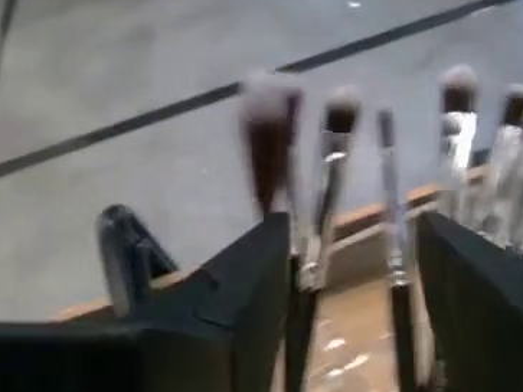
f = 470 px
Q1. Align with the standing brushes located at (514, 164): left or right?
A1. right

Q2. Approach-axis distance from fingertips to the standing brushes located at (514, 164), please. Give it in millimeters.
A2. 25 millimeters

